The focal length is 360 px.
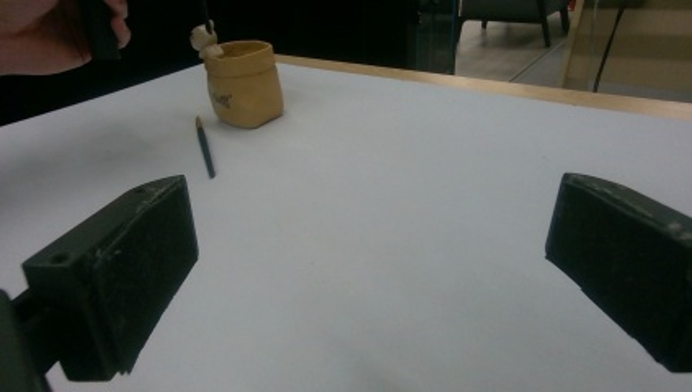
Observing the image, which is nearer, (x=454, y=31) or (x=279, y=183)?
(x=279, y=183)

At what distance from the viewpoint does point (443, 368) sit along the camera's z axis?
15.5 cm

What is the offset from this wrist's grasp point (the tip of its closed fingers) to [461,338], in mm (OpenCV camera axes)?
(45, 60, 53)

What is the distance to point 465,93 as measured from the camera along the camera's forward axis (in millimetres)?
413

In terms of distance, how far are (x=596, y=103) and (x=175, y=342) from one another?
464 mm

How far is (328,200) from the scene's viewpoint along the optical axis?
0.882 feet

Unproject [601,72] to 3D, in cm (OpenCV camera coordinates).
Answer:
(90.5, -43.6, 124.6)

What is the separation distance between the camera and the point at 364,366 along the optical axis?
0.526ft

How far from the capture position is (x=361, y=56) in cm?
147.6

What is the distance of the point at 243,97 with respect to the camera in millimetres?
368

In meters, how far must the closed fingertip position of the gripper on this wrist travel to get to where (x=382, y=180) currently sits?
0.173

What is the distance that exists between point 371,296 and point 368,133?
20.1 cm

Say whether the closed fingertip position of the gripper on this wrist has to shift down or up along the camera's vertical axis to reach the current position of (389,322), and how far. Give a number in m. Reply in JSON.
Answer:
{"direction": "down", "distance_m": 0.057}

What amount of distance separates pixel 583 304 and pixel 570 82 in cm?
152.5

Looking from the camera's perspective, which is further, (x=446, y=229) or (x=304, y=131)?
(x=304, y=131)

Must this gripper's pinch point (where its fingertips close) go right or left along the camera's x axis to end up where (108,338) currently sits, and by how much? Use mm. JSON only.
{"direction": "left", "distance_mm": 49}

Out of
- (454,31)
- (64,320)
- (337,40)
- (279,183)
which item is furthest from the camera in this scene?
(454,31)

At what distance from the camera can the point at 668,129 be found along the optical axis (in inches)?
11.68

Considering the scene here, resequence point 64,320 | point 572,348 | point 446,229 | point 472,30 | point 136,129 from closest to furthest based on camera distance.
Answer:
point 64,320, point 572,348, point 446,229, point 136,129, point 472,30

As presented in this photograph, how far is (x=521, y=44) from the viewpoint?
121.27 inches

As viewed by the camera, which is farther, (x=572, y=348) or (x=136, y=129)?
(x=136, y=129)

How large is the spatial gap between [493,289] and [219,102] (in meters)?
0.328

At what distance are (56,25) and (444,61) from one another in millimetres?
1950

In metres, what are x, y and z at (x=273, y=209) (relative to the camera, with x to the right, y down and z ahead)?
(-0.054, 0.011, 0.266)

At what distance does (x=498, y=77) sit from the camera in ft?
8.096

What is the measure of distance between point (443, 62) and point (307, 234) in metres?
1.989

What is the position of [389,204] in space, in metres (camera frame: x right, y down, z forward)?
(0.031, 0.007, 0.256)
